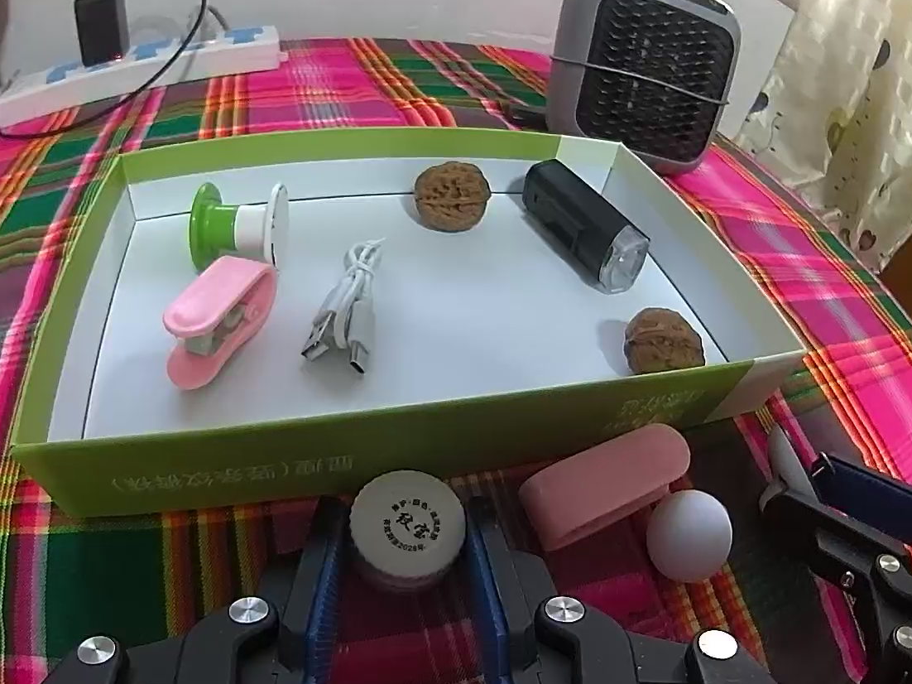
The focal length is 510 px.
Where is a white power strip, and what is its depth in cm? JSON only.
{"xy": [140, 69], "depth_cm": 30.5}
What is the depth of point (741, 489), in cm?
14.4
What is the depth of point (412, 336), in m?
0.17
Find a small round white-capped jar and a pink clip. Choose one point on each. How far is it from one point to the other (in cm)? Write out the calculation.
Small round white-capped jar: pixel (409, 524), depth ≈ 11.2 cm
Pink clip: pixel (603, 487), depth ≈ 11.7 cm
Gap across the image ≈ 4.8 cm
Depth gap = 11.7 − 11.2 = 0.5 cm
Total distance = √(gap across the image² + depth gap²) = √(4.8² + 0.5²) = 4.8 cm
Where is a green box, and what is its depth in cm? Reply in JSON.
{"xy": [239, 474], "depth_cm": 11.1}
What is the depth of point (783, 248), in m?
0.26
